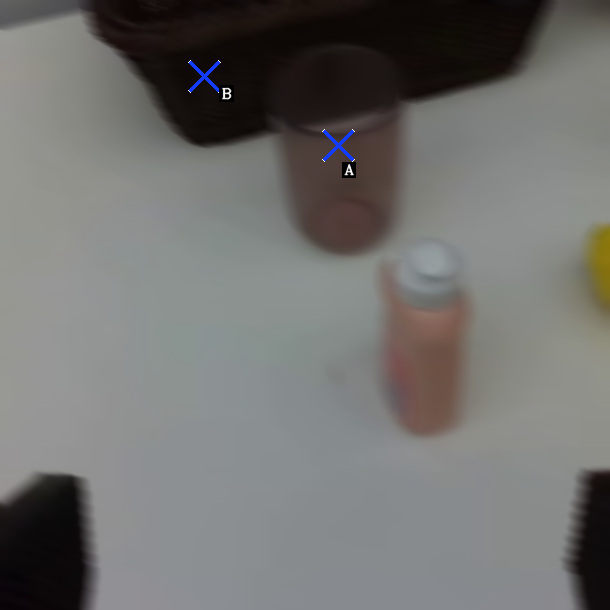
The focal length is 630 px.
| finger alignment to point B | left 65 mm, then up 55 mm |
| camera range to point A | 324 mm |
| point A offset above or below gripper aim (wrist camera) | up 27 mm |
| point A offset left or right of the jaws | right 16 mm |
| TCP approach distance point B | 332 mm |
